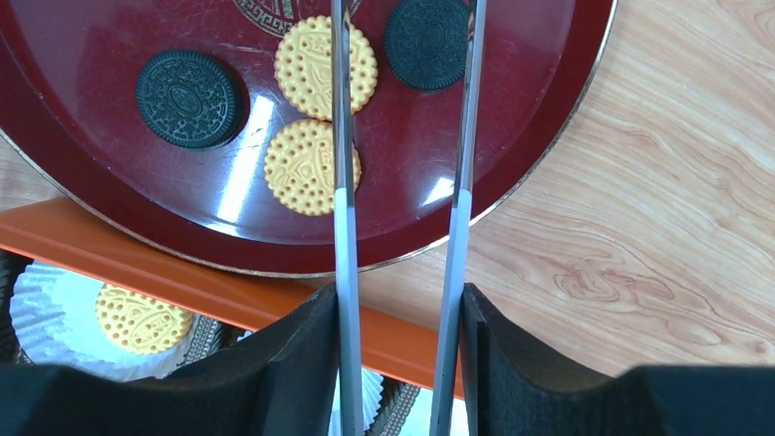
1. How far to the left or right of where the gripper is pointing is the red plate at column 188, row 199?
116 millimetres left.
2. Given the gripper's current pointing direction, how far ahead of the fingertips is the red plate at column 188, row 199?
Approx. 79 millimetres.
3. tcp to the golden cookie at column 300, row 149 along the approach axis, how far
Approx. 89 millimetres.
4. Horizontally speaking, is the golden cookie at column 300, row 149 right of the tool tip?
No.
